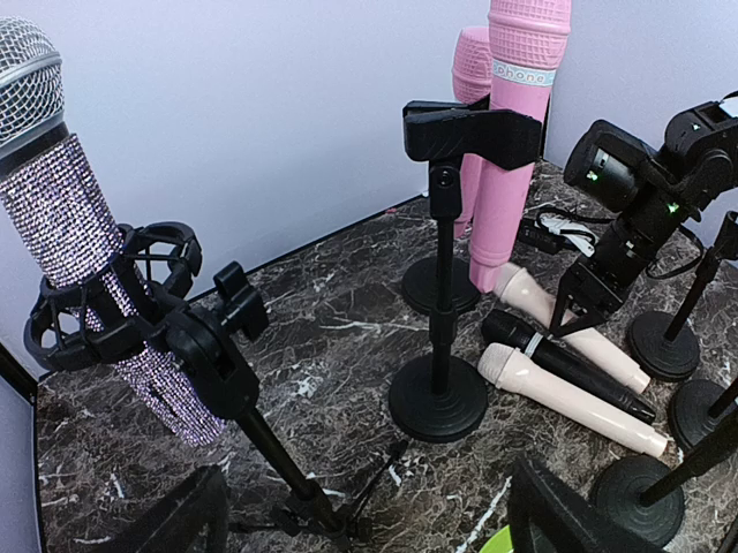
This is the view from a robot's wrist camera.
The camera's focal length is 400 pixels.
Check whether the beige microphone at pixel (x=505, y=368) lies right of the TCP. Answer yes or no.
yes
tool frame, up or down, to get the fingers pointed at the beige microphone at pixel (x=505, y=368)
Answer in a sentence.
The gripper should go down.
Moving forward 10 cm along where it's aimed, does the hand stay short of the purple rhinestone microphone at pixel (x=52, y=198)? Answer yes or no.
no
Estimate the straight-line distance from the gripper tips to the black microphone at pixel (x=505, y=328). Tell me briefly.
Looks like 37.6 cm.
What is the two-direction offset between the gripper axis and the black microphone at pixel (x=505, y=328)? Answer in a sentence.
It's 16.3 cm to the right and 14.1 cm down.
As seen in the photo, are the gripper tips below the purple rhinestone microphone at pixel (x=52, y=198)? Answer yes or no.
Yes.
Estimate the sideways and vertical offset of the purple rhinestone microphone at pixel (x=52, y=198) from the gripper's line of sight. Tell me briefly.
11.6 cm to the left and 6.8 cm up.
